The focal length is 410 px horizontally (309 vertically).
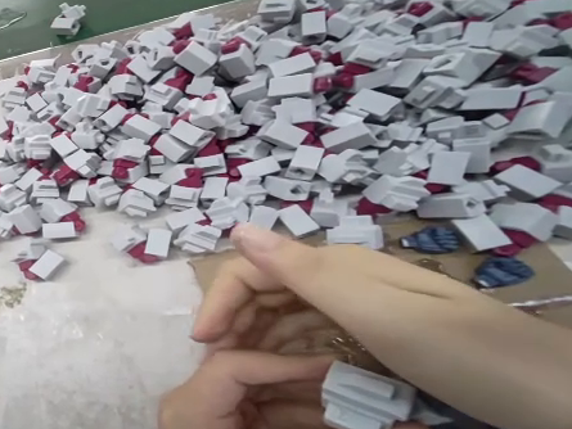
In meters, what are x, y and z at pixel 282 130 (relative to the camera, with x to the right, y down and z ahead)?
(-0.002, -0.070, 0.287)

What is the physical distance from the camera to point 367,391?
0.157 meters

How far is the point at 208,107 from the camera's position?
0.874 feet

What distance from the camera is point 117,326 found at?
0.816 feet

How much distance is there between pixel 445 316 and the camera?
145 mm

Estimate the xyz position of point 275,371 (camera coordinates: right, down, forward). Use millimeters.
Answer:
(-4, 73, 164)

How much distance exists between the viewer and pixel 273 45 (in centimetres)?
29.3

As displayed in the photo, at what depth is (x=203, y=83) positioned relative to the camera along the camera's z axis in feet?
0.983

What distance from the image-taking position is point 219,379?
159 millimetres

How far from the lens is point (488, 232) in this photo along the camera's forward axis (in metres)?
0.298

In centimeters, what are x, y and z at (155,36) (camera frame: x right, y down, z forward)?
(-8.3, -17.4, 29.2)

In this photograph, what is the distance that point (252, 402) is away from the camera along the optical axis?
18.9 cm
